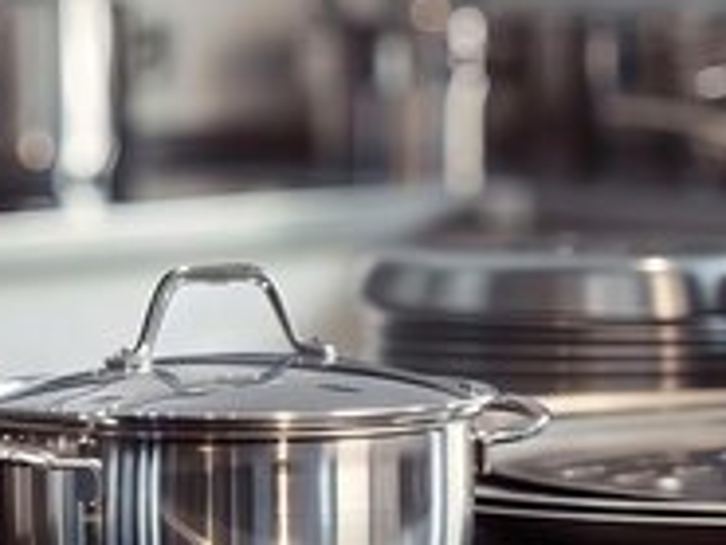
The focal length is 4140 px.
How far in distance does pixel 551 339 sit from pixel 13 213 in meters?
1.69

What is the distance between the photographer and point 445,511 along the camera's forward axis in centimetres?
147

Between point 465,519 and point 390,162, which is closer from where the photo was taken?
point 465,519

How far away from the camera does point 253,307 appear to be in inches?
160

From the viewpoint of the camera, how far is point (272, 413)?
1433mm

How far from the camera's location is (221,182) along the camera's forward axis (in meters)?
4.41

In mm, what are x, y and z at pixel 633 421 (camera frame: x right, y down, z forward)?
(132, 73, 2035)

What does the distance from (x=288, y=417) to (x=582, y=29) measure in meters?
3.29

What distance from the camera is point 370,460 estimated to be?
144 centimetres

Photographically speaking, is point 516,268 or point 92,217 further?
point 92,217

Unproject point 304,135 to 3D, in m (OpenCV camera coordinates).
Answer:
(-0.07, -0.16, 4.83)

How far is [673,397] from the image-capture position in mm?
2060

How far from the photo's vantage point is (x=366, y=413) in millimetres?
1436

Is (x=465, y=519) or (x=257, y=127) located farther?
(x=257, y=127)

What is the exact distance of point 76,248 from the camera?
12.5 feet

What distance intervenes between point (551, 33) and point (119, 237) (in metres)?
1.03

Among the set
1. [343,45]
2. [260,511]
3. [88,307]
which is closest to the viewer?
[260,511]

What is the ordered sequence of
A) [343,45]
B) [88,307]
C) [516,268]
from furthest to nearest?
[343,45] > [88,307] > [516,268]

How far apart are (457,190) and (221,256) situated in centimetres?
42

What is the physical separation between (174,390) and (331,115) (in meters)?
3.17

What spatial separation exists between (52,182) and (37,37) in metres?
0.15

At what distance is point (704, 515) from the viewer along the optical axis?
5.65ft

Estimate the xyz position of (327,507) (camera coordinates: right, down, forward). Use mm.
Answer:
(-12, 82, 1437)
